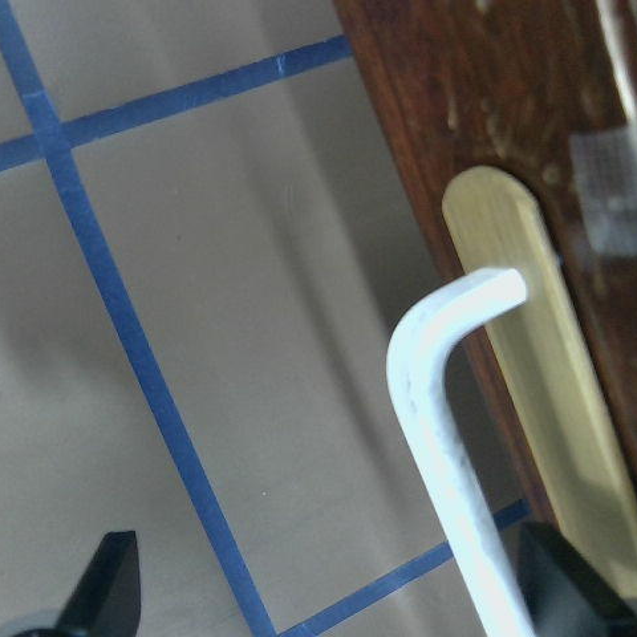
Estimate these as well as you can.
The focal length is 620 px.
The white handle @ column 442, row 438 is positioned to the gripper's right.
